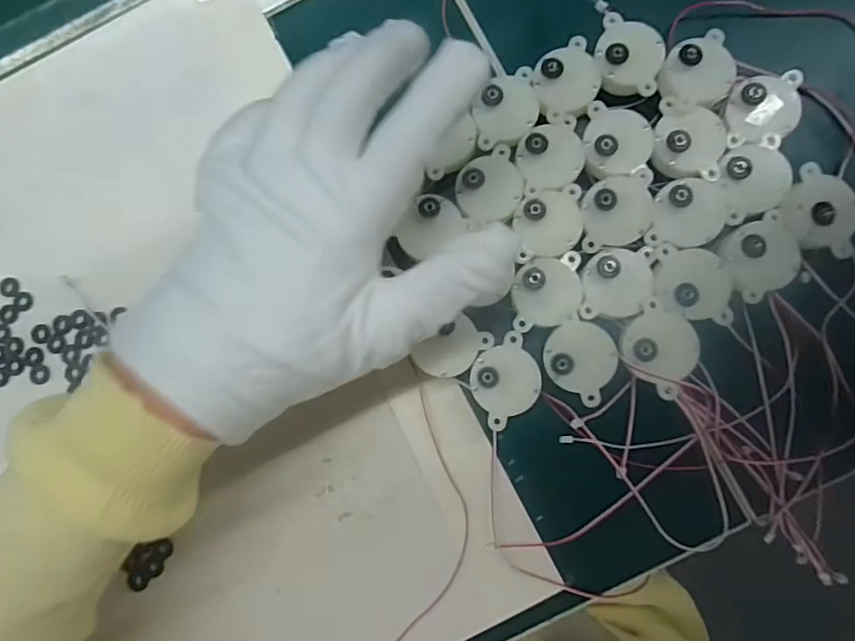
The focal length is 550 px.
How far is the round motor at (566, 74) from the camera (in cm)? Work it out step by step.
Endpoints: (551, 51), (581, 114)
Real size ≈ 3.5 cm
Apparent size = √((581 − 551)² + (114 − 51)²) = 70 px
Depth = focal length × real size / apparent size = 550 × 3.5 / 70 = 27.5 cm
